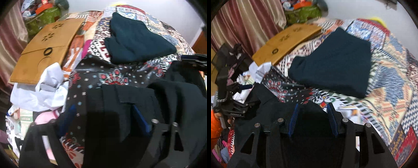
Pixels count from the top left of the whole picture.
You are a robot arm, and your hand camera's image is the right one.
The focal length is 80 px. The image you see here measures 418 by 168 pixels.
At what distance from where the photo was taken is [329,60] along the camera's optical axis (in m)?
0.24

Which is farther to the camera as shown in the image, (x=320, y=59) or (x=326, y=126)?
(x=320, y=59)

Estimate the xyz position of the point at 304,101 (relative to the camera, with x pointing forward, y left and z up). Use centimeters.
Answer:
(20.2, 2.0, -3.9)

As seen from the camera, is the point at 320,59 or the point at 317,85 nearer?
the point at 317,85

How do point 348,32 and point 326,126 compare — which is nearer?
point 326,126

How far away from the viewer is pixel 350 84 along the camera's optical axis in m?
0.15

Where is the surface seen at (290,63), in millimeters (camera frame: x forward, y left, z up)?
(281, 80, 83)

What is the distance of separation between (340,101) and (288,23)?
1637 mm

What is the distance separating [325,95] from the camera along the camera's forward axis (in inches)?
7.43

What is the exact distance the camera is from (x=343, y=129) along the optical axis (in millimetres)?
64

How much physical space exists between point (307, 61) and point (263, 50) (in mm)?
413

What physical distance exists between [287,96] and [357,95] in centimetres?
20.4

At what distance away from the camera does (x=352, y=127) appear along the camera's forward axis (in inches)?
2.40

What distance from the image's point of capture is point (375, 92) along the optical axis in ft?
0.41

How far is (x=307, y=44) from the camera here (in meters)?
0.33

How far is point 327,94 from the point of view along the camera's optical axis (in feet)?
0.62

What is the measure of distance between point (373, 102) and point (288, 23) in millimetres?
1691
